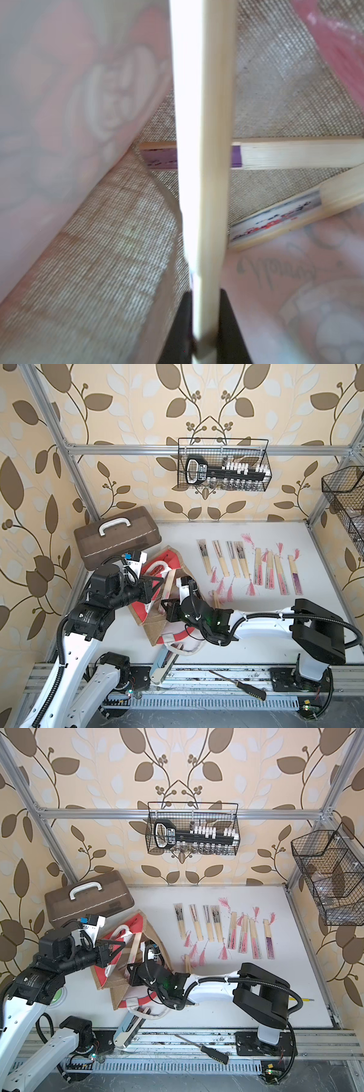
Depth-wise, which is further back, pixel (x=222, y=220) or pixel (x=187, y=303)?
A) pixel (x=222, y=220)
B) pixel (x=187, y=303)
B)

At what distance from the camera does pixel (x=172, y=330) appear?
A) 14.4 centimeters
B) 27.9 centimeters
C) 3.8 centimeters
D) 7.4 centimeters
D)

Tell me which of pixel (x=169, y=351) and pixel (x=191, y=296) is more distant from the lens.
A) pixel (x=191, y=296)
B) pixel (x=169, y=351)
A)

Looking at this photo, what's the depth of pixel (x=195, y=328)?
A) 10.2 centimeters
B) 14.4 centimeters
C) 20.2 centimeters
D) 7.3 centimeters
D)

